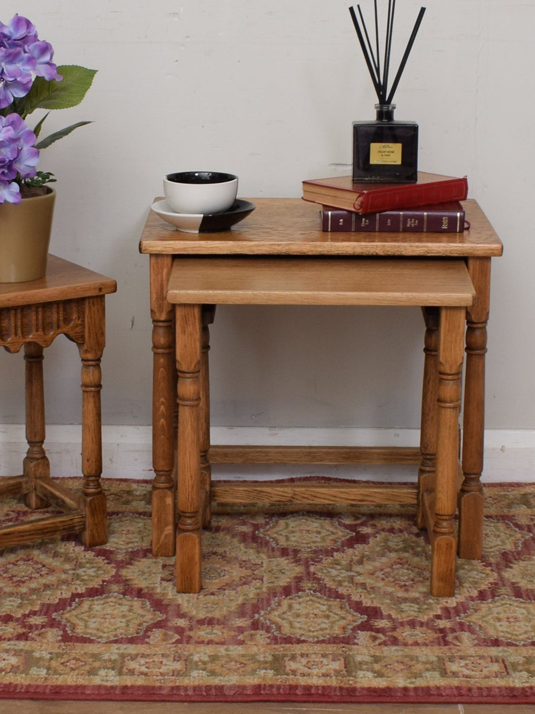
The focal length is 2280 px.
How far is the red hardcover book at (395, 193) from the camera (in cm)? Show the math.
Edge pixels: (303, 198), (468, 188)
True span: about 23.9 cm
Span in pixels = sqrt((468 - 303)^2 + (198 - 188)^2) = 165 px
Depth = focal length * true span / span in pixels = 2280 * 23.9 / 165 = 330.3 cm
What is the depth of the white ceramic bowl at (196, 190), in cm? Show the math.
Edge pixels: (164, 192), (237, 192)
True span: about 10.5 cm
Span in pixels = 237 - 164 = 73 px
Depth = focal length * true span / span in pixels = 2280 * 10.5 / 73 = 327.9 cm
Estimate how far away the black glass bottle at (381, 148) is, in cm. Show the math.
Edge pixels: (384, 104), (384, 183)
True span: about 11.4 cm
Span in pixels = 183 - 104 = 79 px
Depth = focal length * true span / span in pixels = 2280 * 11.4 / 79 = 329.0 cm
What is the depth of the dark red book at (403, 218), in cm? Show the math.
Edge pixels: (320, 217), (464, 217)
True span: about 20.7 cm
Span in pixels = 464 - 320 = 144 px
Depth = focal length * true span / span in pixels = 2280 * 20.7 / 144 = 327.8 cm
